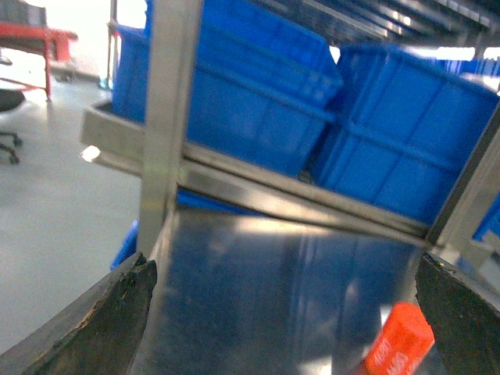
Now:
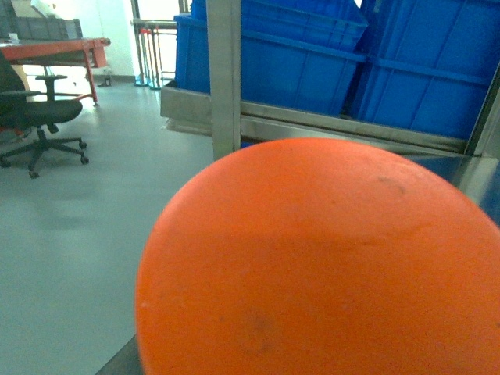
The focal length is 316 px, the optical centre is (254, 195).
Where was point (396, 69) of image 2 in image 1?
[367, 138]
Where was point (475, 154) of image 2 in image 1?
[437, 243]
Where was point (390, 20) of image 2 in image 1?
[367, 84]
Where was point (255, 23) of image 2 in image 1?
[216, 55]
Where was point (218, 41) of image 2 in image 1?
[162, 68]
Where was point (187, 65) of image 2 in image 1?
[127, 87]
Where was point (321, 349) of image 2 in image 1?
out of view
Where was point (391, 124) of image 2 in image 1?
[354, 195]
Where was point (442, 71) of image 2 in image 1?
[414, 149]
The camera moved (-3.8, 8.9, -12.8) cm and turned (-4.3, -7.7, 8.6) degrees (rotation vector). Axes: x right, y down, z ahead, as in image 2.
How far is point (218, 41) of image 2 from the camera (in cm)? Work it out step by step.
In image 1: (162, 68)
Lens distortion: small
Corrected for the turn = (162, 68) rotated by (4.3, 7.7, -8.6) degrees = (185, 57)
Shift in x = 185 - 218 = -33 px
Pixels from centre = 185 - 254 = -69 px
Depth = (focal length * move right - pixels from centre * move ahead) / shift = (316 * (-3.8) - (-69) * (-12.8)) / (-33) = (-1200.8 - 883.2) / (-33) = -2084 / (-33) = 63.2 cm
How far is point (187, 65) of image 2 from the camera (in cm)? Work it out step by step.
In image 1: (127, 87)
Lens distortion: small
Corrected for the turn = (127, 87) rotated by (4.3, 7.7, -8.6) degrees = (155, 83)
Shift in x = 155 - 187 = -32 px
Pixels from centre = 155 - 254 = -99 px
Depth = (focal length * move right - pixels from centre * move ahead) / shift = (316 * (-3.8) - (-99) * (-12.8)) / (-32) = (-1200.8 - 1267.2) / (-32) = -2468 / (-32) = 77.1 cm
